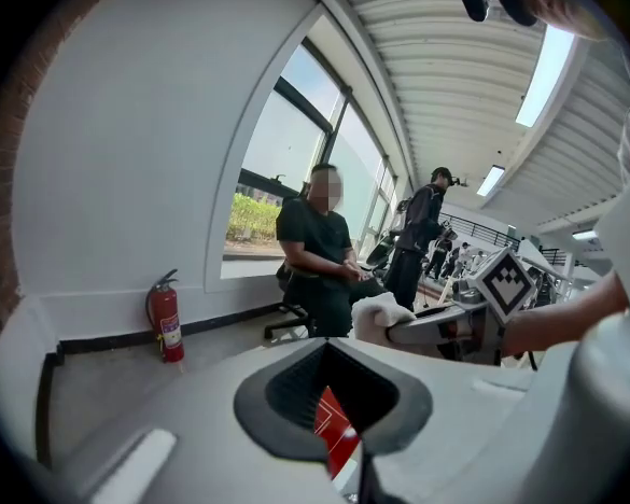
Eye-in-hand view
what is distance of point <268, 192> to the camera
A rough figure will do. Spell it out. one hundred thirty-four centimetres
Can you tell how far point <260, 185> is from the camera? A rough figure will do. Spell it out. one hundred twenty-four centimetres
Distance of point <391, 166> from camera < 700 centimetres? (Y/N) Y
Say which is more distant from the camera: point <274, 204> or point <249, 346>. point <274, 204>
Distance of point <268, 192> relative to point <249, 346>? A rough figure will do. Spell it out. one hundred twenty centimetres
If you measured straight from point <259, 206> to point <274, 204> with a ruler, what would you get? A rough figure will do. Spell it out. fifteen centimetres
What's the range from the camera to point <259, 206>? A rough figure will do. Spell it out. one hundred thirty-seven centimetres
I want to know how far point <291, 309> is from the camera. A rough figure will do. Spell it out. one hundred forty-two centimetres
